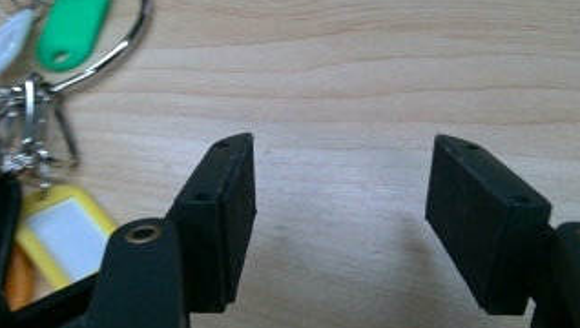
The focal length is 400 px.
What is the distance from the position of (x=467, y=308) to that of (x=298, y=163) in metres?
0.07

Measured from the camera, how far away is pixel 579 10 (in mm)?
150

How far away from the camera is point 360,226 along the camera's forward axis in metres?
0.12

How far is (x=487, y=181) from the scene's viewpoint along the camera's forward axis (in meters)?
0.07

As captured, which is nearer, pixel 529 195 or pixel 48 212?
pixel 529 195

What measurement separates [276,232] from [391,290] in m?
0.04

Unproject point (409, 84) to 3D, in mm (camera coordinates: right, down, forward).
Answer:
(44, -29, 141)

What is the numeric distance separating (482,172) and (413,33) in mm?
91

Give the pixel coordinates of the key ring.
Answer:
[37,22]

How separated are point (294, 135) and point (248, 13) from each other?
2.48 inches

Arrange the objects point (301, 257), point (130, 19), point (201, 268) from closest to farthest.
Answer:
point (201, 268), point (301, 257), point (130, 19)

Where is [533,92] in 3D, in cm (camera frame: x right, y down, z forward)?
(8.7, -2.6, 13.6)

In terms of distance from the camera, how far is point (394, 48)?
149 mm

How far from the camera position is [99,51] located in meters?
0.16

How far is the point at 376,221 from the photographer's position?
0.12 meters

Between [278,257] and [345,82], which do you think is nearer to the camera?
[278,257]

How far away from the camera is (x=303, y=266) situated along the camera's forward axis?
116 mm

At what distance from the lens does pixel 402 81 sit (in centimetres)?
14.2
